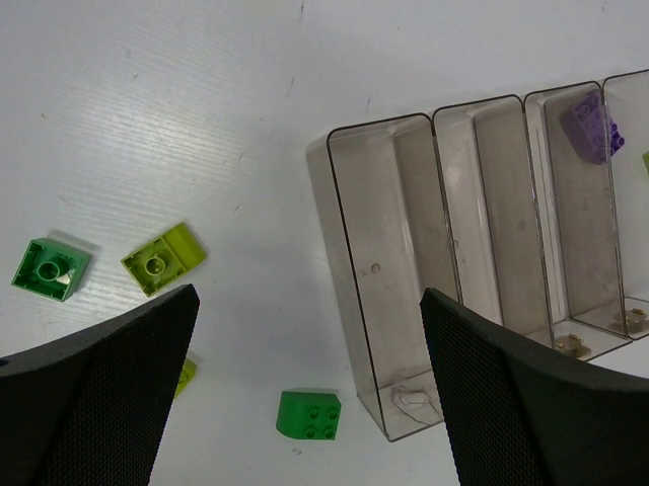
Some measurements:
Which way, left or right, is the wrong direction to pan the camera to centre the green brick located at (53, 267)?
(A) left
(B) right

B

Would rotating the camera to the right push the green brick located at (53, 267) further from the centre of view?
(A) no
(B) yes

B

